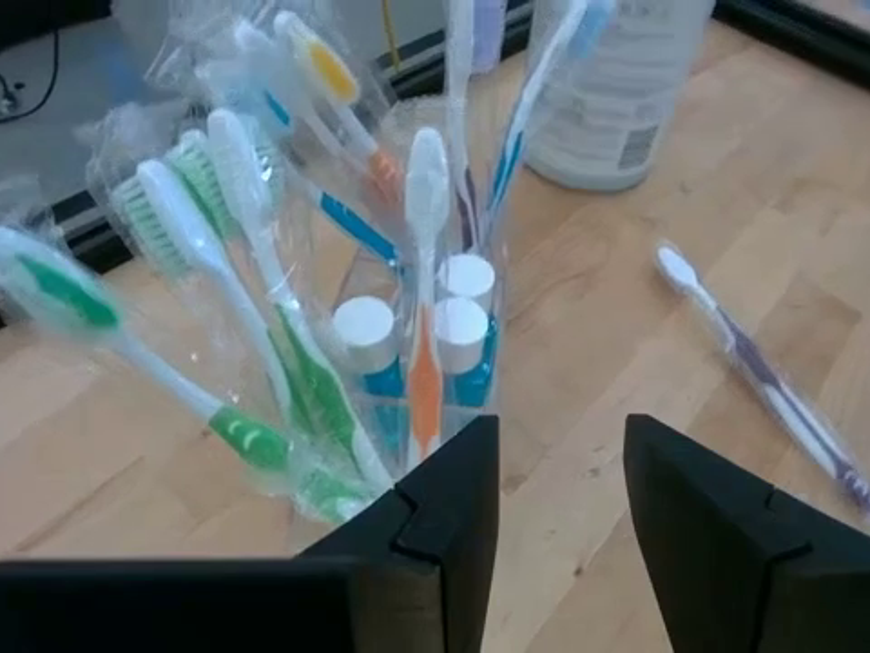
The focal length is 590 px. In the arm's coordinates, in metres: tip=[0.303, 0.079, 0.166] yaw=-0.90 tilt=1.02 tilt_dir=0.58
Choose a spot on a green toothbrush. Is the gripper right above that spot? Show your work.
Green toothbrush: pixel (55, 289)
Where the gripper would land: (469, 631)
Gap right in the picture ≈ -0.099 m
Gap up in the picture ≈ 0.024 m
Picture right, in the arm's axes = (cos(yaw), sin(yaw)) = (cos(-0.90), sin(-0.90)) = (0.622, -0.783)
Picture up, in the arm's axes = (-sin(yaw), cos(yaw)) = (0.783, 0.622)
Move = gap right * picture right + gap up * picture up = -0.099 * (0.622, -0.783) + 0.024 * (0.783, 0.622) = (-0.043, 0.092) m
Goal = tip + move = (0.303, 0.079) + (-0.043, 0.092) = (0.260, 0.171) m
Length of the move = sqrt((-0.043)^2 + 0.092^2) = 0.102 m
Lined up (within 0.02 m)? 0.102 >= 0.02, so no
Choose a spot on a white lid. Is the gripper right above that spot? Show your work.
White lid: pixel (365, 318)
Where the gripper would land: (469, 631)
Gap right in the picture ≈ -0.051 m
Gap up in the picture ≈ 0.082 m
Picture right, in the arm's axes = (cos(yaw), sin(yaw)) = (cos(-0.90), sin(-0.90)) = (0.622, -0.783)
Picture up, in the arm's axes = (-sin(yaw), cos(yaw)) = (0.783, 0.622)
Move = gap right * picture right + gap up * picture up = -0.051 * (0.622, -0.783) + 0.082 * (0.783, 0.622) = (0.032, 0.091) m
Goal = tip + move = (0.303, 0.079) + (0.032, 0.091) = (0.335, 0.170) m
Length of the move = sqrt(0.032^2 + 0.091^2) = 0.096 m
Lined up (within 0.02 m)? 0.096 >= 0.02, so no
